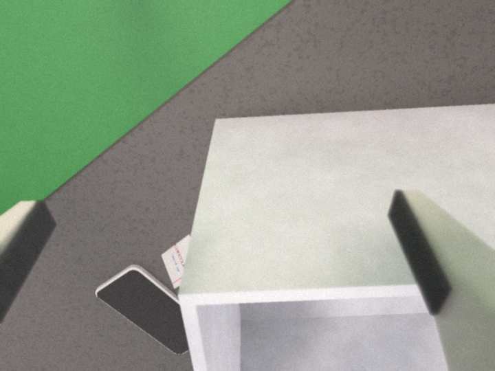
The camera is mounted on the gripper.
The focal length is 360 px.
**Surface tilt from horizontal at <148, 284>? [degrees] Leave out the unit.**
1

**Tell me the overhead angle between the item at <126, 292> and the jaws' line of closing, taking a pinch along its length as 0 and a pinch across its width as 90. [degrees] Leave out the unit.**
55

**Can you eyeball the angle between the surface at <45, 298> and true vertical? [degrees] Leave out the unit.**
90

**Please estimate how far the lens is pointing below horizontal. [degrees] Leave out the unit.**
60

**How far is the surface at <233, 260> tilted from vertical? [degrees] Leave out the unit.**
0

